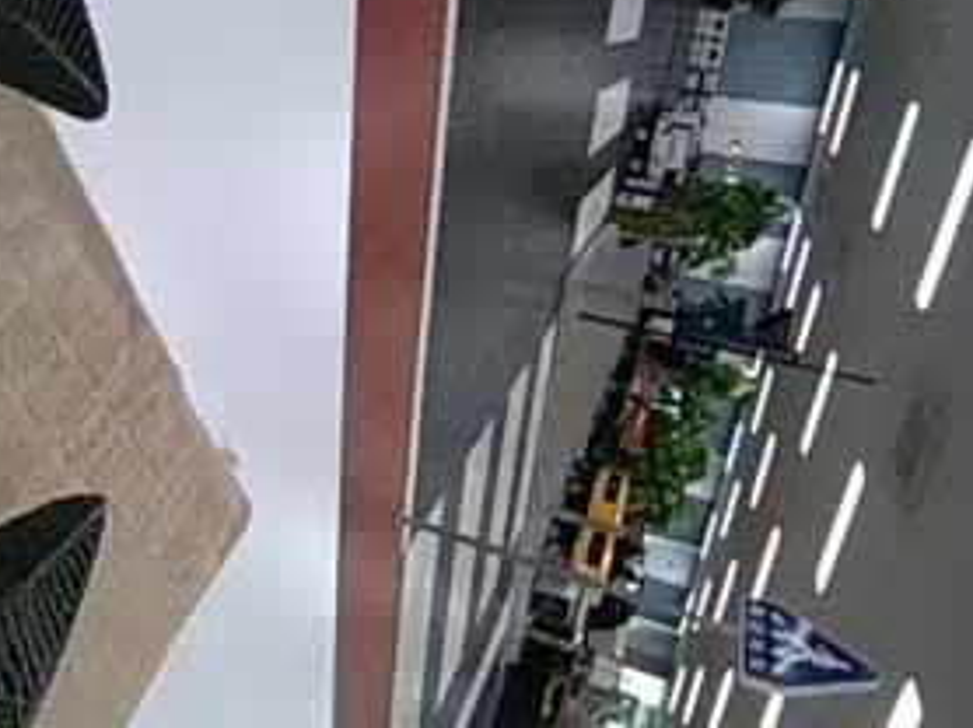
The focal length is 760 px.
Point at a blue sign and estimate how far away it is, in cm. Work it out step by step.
Pixel: (799, 663)
Endpoints: (741, 641), (865, 662)
Apparent span = sqrt((865 - 741)**2 + (662 - 641)**2) = 126 px
Actual span ~ 46.8 cm
Distance = focal length * actual span / apparent span = 760 * 46.8 / 126 = 282.3 cm
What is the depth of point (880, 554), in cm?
532.7
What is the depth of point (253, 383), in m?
0.480
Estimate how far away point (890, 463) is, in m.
5.513
